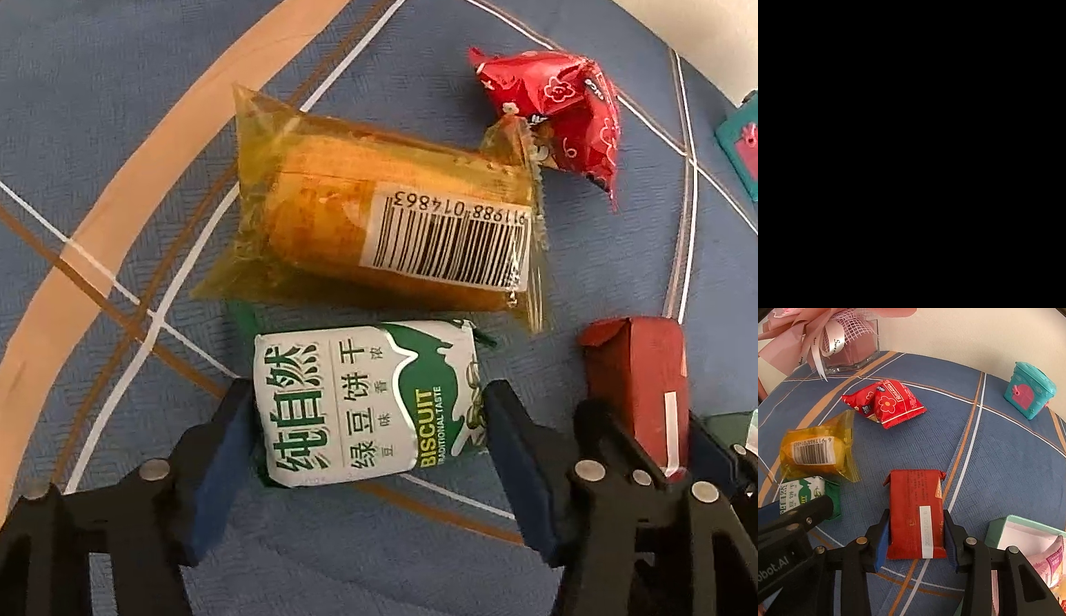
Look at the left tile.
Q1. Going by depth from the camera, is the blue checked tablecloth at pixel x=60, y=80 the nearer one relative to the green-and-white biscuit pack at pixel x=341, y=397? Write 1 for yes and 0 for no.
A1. 0

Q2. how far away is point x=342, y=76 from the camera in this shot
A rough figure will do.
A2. Close to 16 cm.

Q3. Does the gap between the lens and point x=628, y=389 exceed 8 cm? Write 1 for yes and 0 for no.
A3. 1

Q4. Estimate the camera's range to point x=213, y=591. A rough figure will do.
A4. Looks like 11 cm.

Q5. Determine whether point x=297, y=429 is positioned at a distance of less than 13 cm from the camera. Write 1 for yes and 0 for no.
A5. 1

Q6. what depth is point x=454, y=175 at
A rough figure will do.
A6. Maybe 11 cm.

